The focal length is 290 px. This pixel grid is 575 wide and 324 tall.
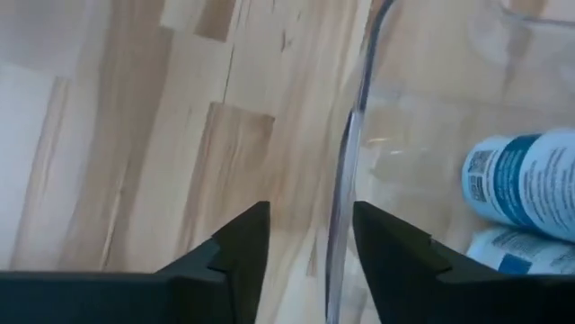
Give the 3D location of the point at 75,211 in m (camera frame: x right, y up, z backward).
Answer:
(-0.140, -0.030, -0.189)

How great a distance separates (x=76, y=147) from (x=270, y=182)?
129 millimetres

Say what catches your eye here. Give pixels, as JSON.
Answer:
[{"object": "clear bin wall", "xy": [346, 180]}]

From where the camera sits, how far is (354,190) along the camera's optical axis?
7.83 inches

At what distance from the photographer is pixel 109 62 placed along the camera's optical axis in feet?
0.619

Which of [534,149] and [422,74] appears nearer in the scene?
[534,149]

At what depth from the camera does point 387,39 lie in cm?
19.8

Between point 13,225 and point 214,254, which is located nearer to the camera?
point 214,254

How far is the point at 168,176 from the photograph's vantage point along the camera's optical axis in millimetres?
192

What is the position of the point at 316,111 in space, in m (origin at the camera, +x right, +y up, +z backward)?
(0.018, 0.036, -0.197)

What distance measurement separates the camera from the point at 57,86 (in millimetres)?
187

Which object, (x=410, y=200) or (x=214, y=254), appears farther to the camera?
(x=410, y=200)

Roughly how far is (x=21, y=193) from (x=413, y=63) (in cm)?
27.5

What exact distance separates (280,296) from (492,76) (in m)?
0.213

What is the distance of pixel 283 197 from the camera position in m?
0.196

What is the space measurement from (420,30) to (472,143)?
0.283 feet

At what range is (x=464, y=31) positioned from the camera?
201 millimetres

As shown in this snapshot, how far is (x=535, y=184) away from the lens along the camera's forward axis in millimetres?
143
